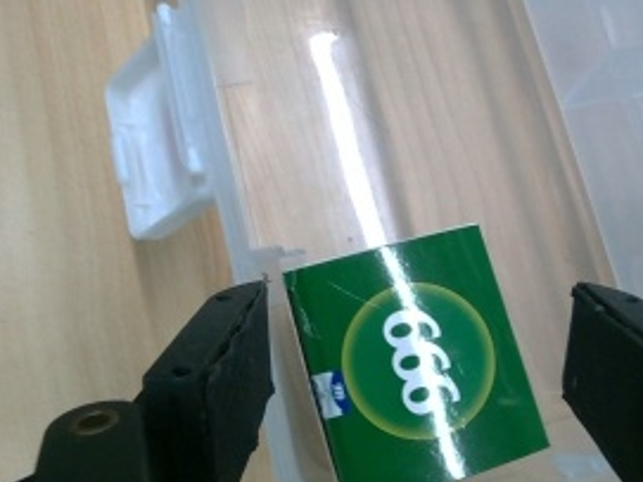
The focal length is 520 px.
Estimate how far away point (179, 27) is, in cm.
17.5
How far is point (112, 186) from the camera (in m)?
0.254
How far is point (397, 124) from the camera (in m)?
0.283
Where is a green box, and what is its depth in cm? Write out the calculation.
Location: (421, 390)
Edge pixels: (383, 248), (448, 481)
Apparent span = √((448 − 383)² + (481 − 248)²) = 242 px
Real span ≈ 8.3 cm
Distance = focal length × real span / apparent span = 520 × 8.3 / 242 = 17.8 cm
